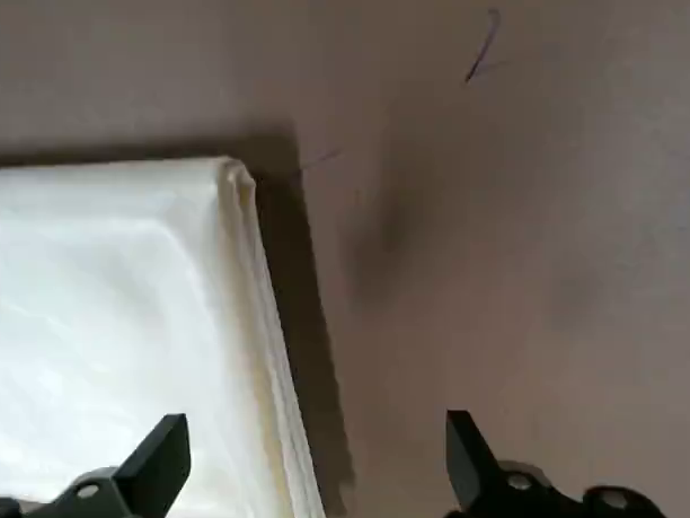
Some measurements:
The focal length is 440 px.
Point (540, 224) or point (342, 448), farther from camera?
point (342, 448)
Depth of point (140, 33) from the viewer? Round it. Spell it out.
fourteen centimetres
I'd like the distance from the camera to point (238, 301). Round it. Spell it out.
seventeen centimetres
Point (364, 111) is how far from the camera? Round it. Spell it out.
fourteen centimetres
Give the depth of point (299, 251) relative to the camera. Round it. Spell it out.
seventeen centimetres
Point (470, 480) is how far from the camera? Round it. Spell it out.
eleven centimetres
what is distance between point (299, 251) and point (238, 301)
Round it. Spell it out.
three centimetres
